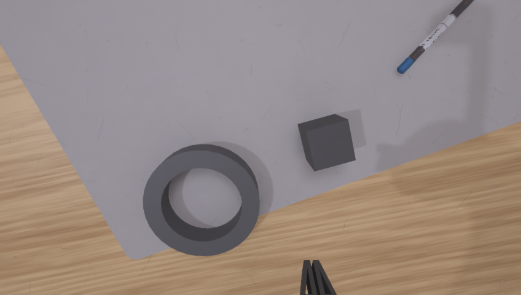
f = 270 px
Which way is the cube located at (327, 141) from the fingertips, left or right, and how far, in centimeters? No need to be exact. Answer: 4 cm to the right
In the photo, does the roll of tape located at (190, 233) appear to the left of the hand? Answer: yes
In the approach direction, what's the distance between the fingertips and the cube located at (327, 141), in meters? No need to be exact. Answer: 0.12 m
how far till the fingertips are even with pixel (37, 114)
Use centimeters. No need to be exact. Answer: 16 cm
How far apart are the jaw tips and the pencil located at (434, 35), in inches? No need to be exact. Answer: 9 in
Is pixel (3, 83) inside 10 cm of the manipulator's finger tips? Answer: no
